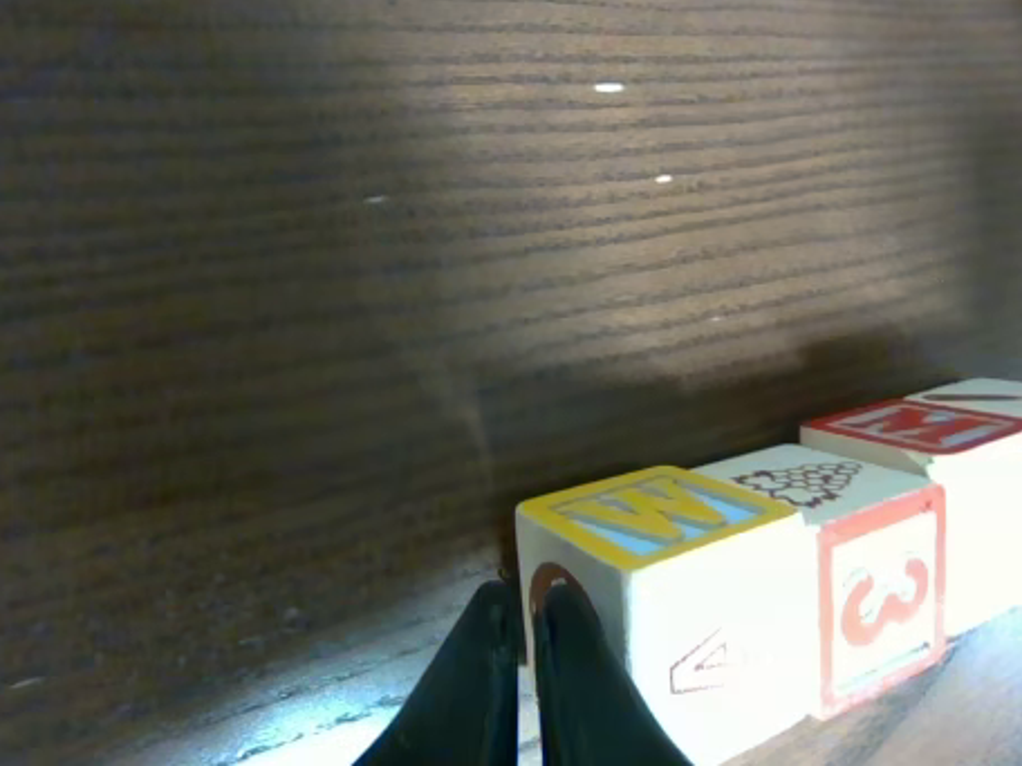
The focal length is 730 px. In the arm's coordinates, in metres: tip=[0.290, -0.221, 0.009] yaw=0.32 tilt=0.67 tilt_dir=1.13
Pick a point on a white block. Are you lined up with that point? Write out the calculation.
White block: pixel (870, 507)
Spot straight below the gripper: (466, 586)
Gap right in the image ≈ 0.048 m
Gap up in the image ≈ 0.014 m
Image right, in the arm's axes = (cos(yaw), sin(yaw)) = (cos(0.32), sin(0.32)) = (0.949, 0.315)
Image up, in the arm's axes = (-sin(yaw), cos(yaw)) = (-0.315, 0.949)
Move = gap right × image right + gap up × image up = 0.048 × (0.949, 0.315) + 0.014 × (-0.315, 0.949) = (0.041, 0.028) m
Goal = tip + move = (0.290, -0.221) + (0.041, 0.028) = (0.331, -0.193) m
Length of the move = √(0.041² + 0.028²) = 0.050 m
Lined up (within 0.02 m)? 0.050 ≥ 0.02, so no
